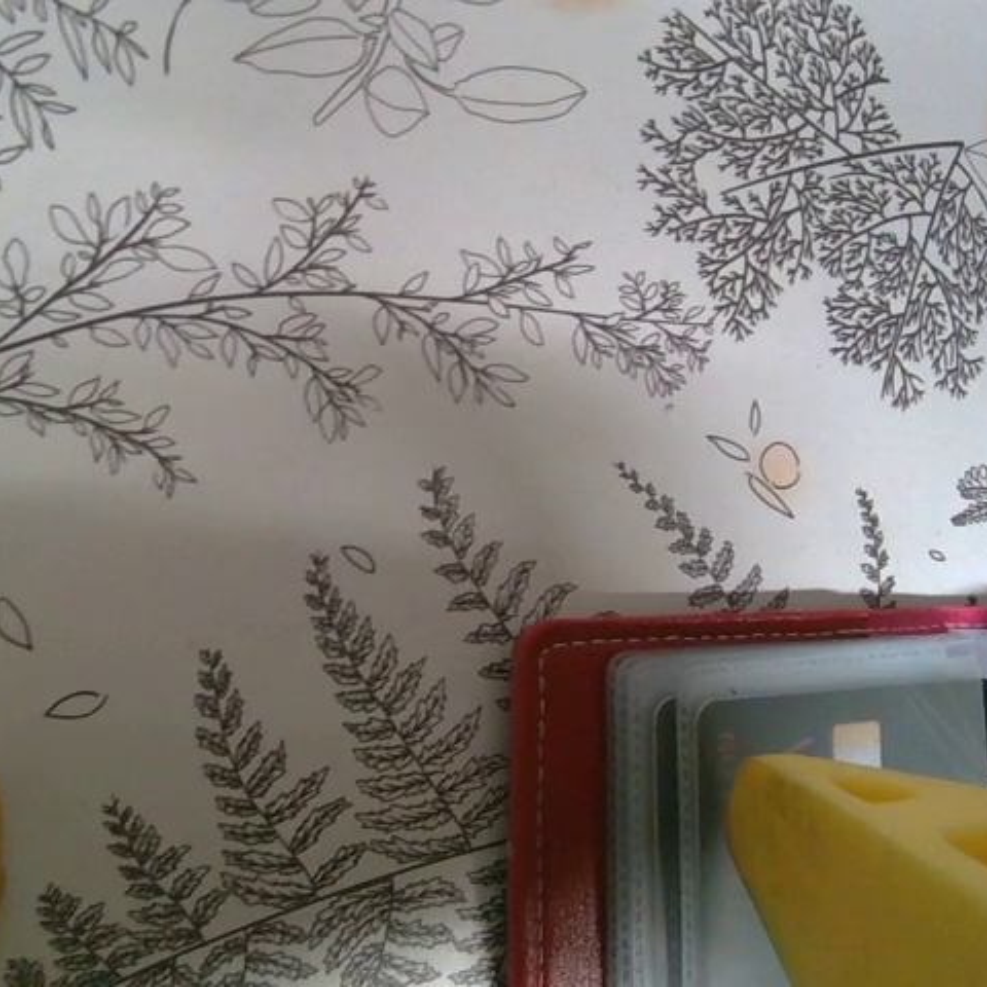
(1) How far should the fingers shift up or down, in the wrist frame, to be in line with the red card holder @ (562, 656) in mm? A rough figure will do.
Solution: up: 7 millimeters
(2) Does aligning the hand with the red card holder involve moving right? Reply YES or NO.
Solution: YES
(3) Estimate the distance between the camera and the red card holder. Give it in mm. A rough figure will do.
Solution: 104 millimeters
